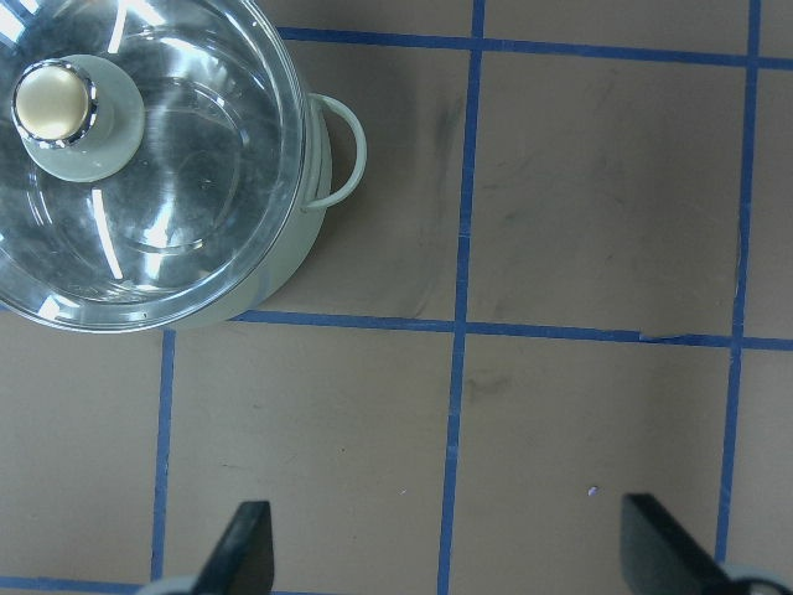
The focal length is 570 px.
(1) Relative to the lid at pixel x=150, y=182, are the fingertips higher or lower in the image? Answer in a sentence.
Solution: The fingertips are lower in the image.
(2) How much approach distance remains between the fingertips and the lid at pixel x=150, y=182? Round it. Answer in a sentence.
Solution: The approach depth from the fingertips to the lid at pixel x=150, y=182 is about 23cm.
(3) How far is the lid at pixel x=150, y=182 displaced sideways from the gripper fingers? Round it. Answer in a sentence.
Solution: The side offset from the fingertips to the lid at pixel x=150, y=182 works out to 18cm left.
